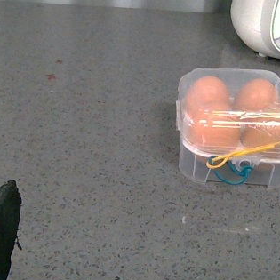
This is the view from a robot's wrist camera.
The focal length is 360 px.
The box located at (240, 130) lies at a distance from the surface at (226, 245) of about 87 millimetres.
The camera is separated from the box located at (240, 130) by 277 millimetres.
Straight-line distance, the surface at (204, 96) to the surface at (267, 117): 59 millimetres.
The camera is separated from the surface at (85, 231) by 252 millimetres.
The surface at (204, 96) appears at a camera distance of 312 millimetres.
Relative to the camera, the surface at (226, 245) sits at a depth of 249 millimetres.
